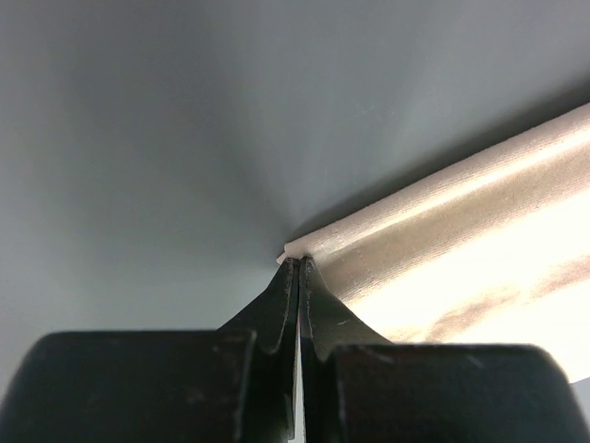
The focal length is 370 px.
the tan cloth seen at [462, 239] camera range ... 0.145 metres
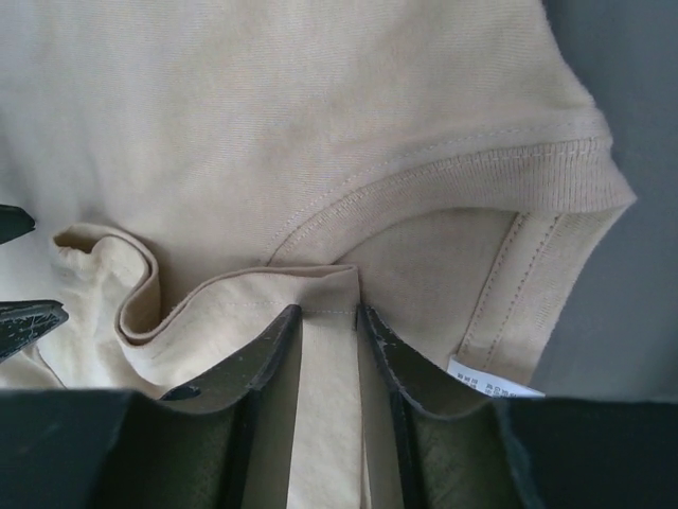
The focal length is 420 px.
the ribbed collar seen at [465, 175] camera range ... 0.117 metres
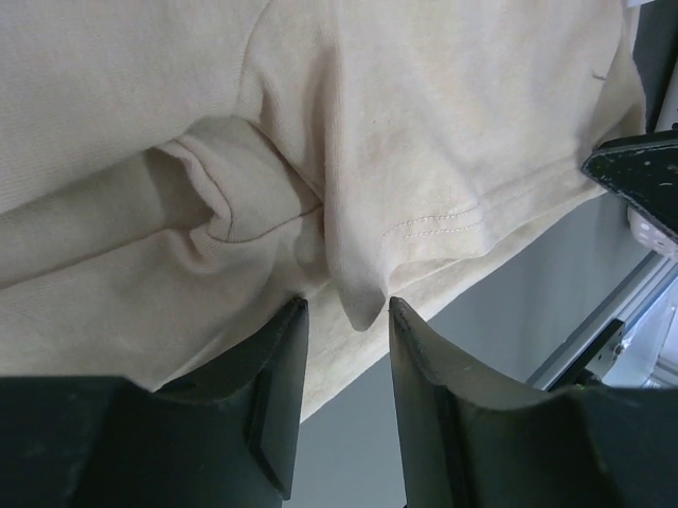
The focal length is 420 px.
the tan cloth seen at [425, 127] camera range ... 0.143 metres
